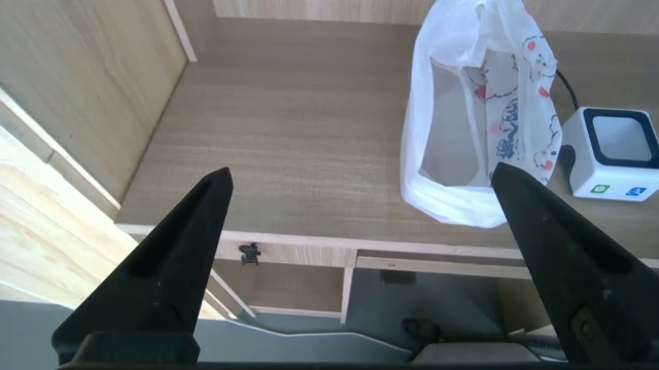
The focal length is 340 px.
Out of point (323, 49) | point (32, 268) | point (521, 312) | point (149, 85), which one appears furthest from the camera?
point (521, 312)

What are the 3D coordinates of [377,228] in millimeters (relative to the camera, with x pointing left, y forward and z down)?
(-64, 418, 44)

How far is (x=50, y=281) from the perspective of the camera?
2.408ft

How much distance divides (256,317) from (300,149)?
71.5 cm

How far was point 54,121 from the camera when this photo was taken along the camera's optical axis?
0.335m

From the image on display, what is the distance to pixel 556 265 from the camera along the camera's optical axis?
0.091 metres

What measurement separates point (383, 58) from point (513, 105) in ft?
0.771

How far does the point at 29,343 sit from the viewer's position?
102.3cm

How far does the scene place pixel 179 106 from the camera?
53.1 centimetres

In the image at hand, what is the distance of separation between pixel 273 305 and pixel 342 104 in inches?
24.30

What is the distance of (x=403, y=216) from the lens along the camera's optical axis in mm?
429

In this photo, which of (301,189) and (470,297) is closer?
(301,189)

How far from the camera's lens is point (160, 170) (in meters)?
0.466

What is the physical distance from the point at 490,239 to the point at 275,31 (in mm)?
515

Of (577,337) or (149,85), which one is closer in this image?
(577,337)

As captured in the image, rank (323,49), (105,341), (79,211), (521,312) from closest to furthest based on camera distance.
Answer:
(105,341), (79,211), (323,49), (521,312)

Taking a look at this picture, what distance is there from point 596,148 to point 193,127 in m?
0.538

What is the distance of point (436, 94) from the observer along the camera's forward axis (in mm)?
526

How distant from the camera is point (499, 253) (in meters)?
0.412

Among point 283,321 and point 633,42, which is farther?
point 283,321

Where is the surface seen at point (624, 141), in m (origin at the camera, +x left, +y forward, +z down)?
(-0.373, 0.421, -0.064)

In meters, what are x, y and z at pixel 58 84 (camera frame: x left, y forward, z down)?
(0.262, 0.337, -0.107)

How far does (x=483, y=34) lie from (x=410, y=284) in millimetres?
775
